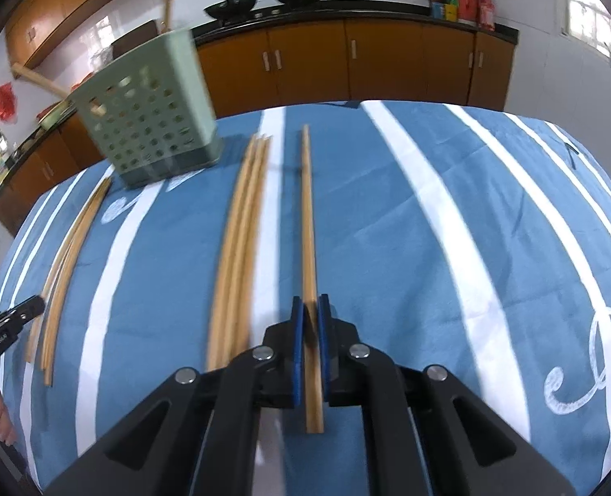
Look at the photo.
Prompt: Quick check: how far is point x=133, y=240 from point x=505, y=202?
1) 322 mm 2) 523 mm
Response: 1)

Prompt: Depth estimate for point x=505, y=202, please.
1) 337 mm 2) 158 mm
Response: 2)

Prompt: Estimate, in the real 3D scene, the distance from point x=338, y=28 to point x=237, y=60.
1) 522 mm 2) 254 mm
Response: 1)

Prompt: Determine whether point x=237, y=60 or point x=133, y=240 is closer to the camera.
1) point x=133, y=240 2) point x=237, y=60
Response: 1)

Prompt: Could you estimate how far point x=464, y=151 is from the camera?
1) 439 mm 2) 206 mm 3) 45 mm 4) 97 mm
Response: 2)

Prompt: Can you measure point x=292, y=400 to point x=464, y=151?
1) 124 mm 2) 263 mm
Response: 2)

